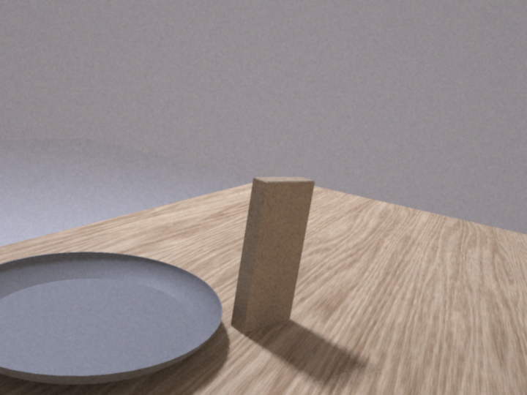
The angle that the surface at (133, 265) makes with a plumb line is 43 deg.
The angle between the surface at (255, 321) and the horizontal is 90 deg.
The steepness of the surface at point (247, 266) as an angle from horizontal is 90 deg.
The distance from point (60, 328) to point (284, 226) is 0.16 m.
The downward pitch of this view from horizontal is 12 deg.
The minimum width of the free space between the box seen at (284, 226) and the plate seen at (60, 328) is 0.01 m.
